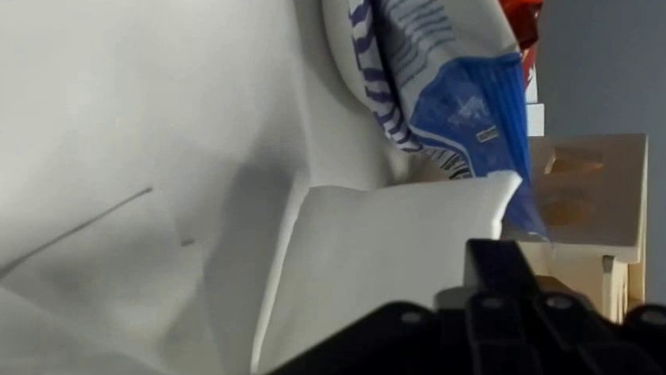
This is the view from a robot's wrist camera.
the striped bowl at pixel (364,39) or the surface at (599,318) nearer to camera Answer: Going with the surface at (599,318).
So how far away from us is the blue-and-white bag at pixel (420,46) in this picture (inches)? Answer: It's roughly 9 inches from the lens.
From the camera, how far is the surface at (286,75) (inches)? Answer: About 10 inches from the camera.
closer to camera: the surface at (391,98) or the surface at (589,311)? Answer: The nearer one is the surface at (589,311).
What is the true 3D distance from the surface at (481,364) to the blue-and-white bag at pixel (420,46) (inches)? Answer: ~6 inches
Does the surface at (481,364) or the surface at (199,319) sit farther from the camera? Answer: The surface at (199,319).
